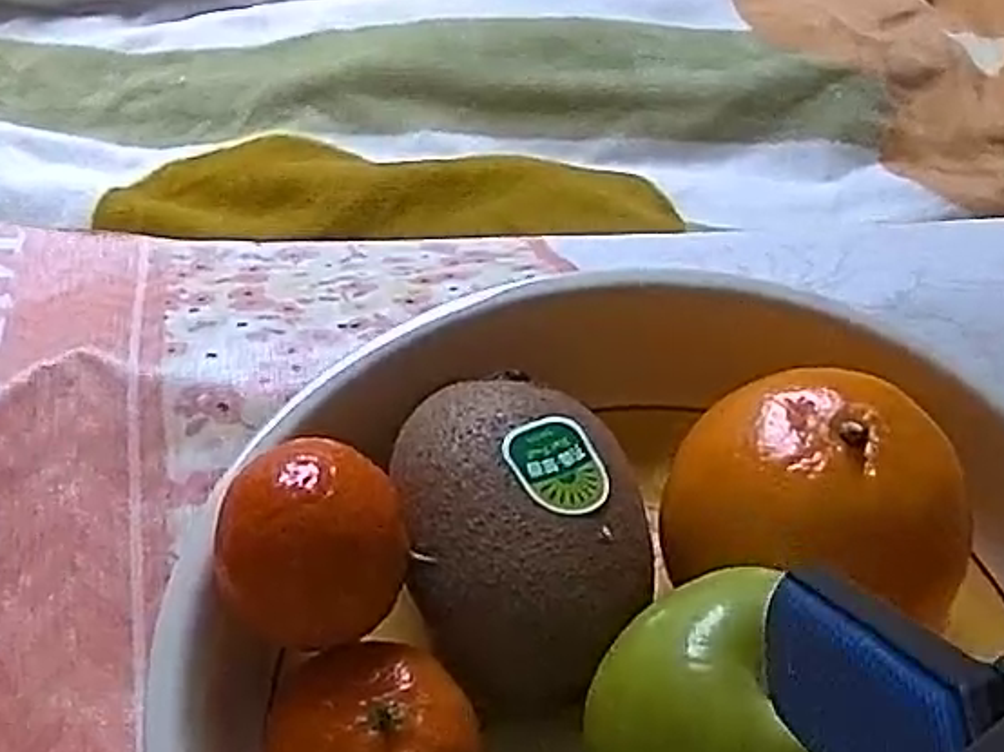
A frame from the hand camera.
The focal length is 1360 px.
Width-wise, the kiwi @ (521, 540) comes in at 4.5 centimetres.
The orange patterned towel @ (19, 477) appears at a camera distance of 29.1 centimetres.
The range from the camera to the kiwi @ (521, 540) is 23.7 centimetres.
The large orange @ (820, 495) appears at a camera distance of 23.2 centimetres.
